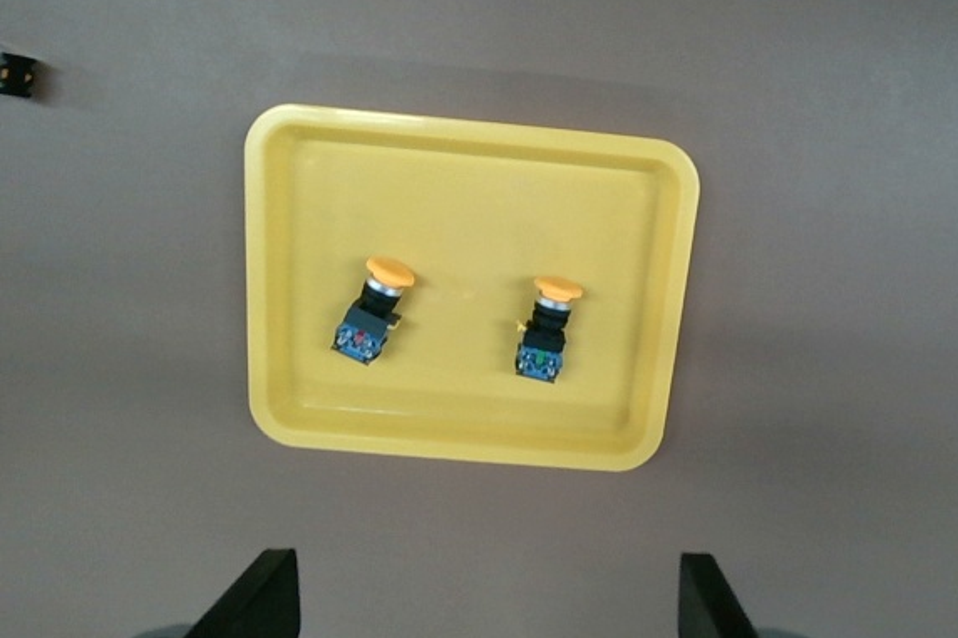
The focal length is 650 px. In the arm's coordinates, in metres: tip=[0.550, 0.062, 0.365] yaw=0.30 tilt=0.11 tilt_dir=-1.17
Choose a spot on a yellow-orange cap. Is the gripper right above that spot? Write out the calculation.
Yellow-orange cap: at (386, 270)
Where the gripper would land: (517, 305)
Offset right in the image: about -0.100 m
Offset up in the image: about 0.033 m
Image right, in the arm's axes = (cos(yaw), sin(yaw)) = (cos(0.30), sin(0.30)) = (0.955, 0.296)
Image up, in the arm's axes = (-sin(yaw), cos(yaw)) = (-0.296, 0.955)
Move = offset right * image right + offset up * image up = -0.100 * (0.955, 0.296) + 0.033 * (-0.296, 0.955) = (-0.105, 0.002) m
New position = tip + move = (0.550, 0.062) + (-0.105, 0.002) = (0.445, 0.064) m
Length of the move = sqrt((-0.105)^2 + 0.002^2) = 0.105 m
Lined up (within 0.02 m)? 0.105 >= 0.02, so no
